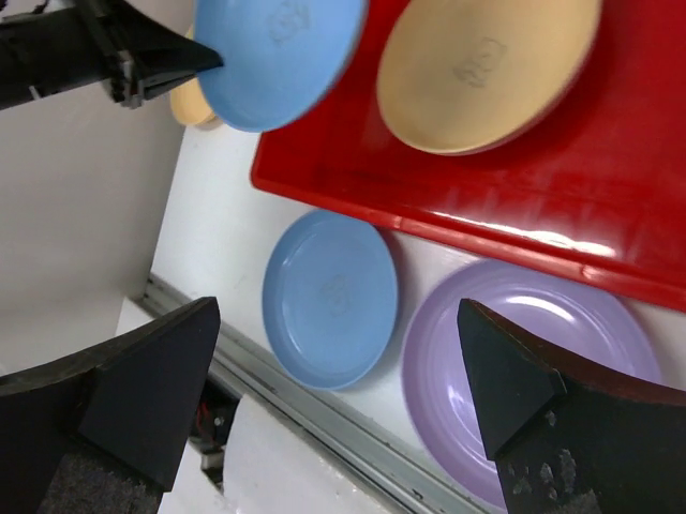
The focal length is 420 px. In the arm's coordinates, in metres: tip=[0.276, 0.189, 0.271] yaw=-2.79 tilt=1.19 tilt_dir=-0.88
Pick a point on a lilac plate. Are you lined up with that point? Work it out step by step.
Lilac plate: at (577, 316)
Spot straight below the gripper: (545, 324)
Error right in the picture ≈ 0.025 m
Error up in the picture ≈ 0.006 m
Picture right, in the arm's axes = (cos(yaw), sin(yaw)) = (cos(-2.79), sin(-2.79)) = (-0.939, -0.344)
Picture up, in the arm's axes = (-sin(yaw), cos(yaw)) = (0.344, -0.939)
Move = error right · picture right + error up · picture up = 0.025 · (-0.939, -0.344) + 0.006 · (0.344, -0.939) = (-0.021, -0.014) m
Goal = tip + move = (0.276, 0.189) + (-0.021, -0.014) = (0.255, 0.175) m
Distance to move = √((-0.021)² + (-0.014)²) = 0.025 m
Lined up (within 0.02 m)? 0.025 ≥ 0.02, so no
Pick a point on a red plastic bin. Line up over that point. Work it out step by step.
Red plastic bin: at (577, 200)
Spot straight below the gripper: (545, 324)
Error right in the picture ≈ 0.034 m
Error up in the picture ≈ 0.096 m
Picture right, in the arm's axes = (cos(yaw), sin(yaw)) = (cos(-2.79), sin(-2.79)) = (-0.939, -0.344)
Picture up, in the arm's axes = (-sin(yaw), cos(yaw)) = (0.344, -0.939)
Move = error right · picture right + error up · picture up = 0.034 · (-0.939, -0.344) + 0.096 · (0.344, -0.939) = (0.001, -0.102) m
Goal = tip + move = (0.276, 0.189) + (0.001, -0.102) = (0.277, 0.087) m
Distance to move = √(0.001² + (-0.102)²) = 0.102 m
Lined up before the move (within 0.02 m)? 0.102 ≥ 0.02, so no
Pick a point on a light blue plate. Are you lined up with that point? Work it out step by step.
Light blue plate: at (329, 291)
Spot straight below the gripper: (545, 324)
Error right in the picture ≈ -0.232 m
Error up in the picture ≈ 0.042 m
Picture right, in the arm's axes = (cos(yaw), sin(yaw)) = (cos(-2.79), sin(-2.79)) = (-0.939, -0.344)
Picture up, in the arm's axes = (-sin(yaw), cos(yaw)) = (0.344, -0.939)
Move = error right · picture right + error up · picture up = -0.232 · (-0.939, -0.344) + 0.042 · (0.344, -0.939) = (0.232, 0.040) m
Goal = tip + move = (0.276, 0.189) + (0.232, 0.040) = (0.508, 0.229) m
Distance to move = √(0.232² + 0.040²) = 0.235 m
Lined up (within 0.02 m)? 0.235 ≥ 0.02, so no
